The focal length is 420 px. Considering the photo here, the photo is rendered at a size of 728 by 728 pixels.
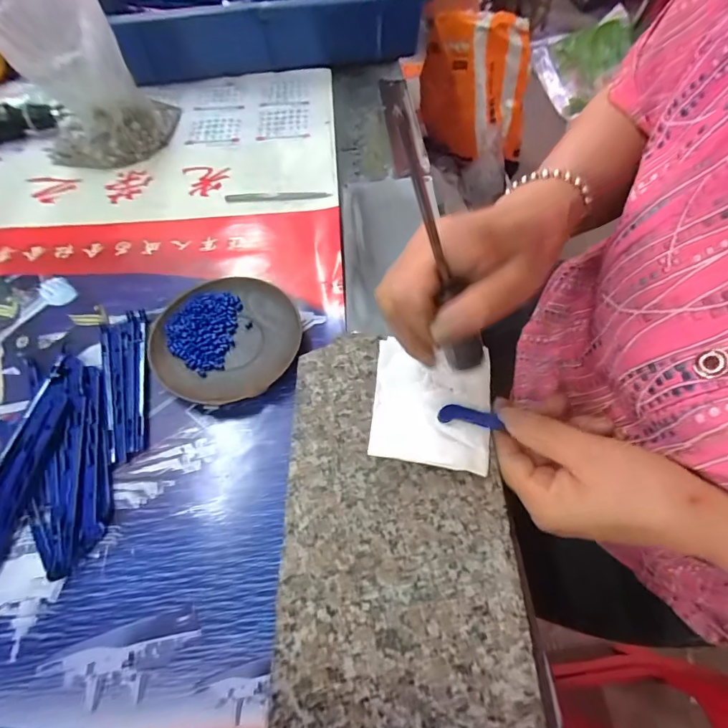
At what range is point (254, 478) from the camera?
284 mm

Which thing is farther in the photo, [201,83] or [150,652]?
[201,83]

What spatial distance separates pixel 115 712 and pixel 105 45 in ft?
1.809

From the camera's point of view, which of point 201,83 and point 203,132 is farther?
point 201,83

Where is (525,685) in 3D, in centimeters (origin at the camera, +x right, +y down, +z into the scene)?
(8.0, 15.9, 20.6)

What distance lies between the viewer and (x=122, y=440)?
0.295 meters

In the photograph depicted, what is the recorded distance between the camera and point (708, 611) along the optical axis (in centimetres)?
32.8

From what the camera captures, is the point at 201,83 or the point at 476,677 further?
the point at 201,83

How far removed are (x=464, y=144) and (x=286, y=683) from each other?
55.15 inches

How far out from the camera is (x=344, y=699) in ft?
0.668

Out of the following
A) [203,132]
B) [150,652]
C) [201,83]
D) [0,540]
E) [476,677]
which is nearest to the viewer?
[476,677]

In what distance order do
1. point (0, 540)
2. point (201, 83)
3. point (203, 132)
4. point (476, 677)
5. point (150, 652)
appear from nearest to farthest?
point (476, 677)
point (150, 652)
point (0, 540)
point (203, 132)
point (201, 83)

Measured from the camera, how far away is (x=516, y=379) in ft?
1.309

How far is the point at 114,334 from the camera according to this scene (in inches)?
13.38

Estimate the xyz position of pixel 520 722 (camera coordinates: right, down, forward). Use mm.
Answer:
(75, 171, 198)

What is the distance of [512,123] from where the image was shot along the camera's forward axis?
3.944ft

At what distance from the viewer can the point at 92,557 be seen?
0.855 ft

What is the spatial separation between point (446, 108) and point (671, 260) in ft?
3.753

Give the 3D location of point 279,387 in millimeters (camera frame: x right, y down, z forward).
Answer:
(-64, 18, 317)

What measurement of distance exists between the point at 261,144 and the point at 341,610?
1.562ft

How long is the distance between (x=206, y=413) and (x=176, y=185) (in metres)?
0.274

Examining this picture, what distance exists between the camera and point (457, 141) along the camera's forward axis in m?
1.262

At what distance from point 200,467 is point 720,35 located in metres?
0.381
